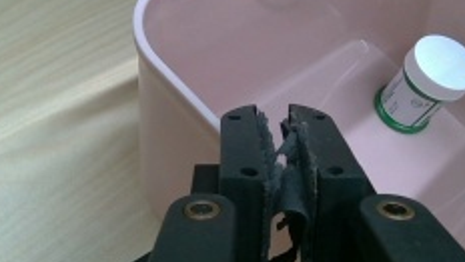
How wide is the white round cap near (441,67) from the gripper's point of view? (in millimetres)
Somewhere near 37 mm.
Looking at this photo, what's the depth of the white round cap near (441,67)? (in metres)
Roughly 0.247 m.
